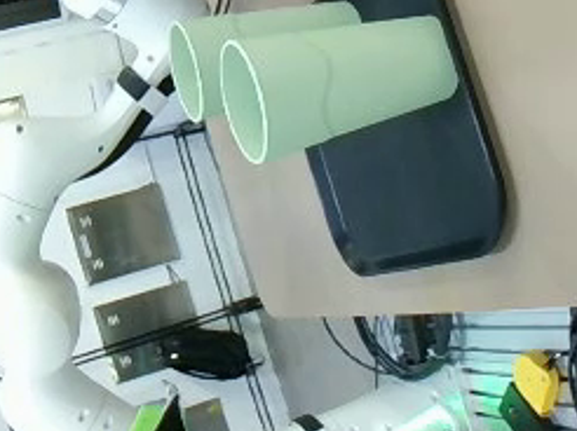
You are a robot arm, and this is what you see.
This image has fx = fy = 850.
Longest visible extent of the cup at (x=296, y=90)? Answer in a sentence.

The overall length of the cup at (x=296, y=90) works out to 16.7cm.

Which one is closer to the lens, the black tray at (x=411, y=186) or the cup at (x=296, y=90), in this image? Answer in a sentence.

Between the black tray at (x=411, y=186) and the cup at (x=296, y=90), the one that comes first in depth is the cup.

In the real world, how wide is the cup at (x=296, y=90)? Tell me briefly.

Width-wise, the cup at (x=296, y=90) comes in at 7.3cm.

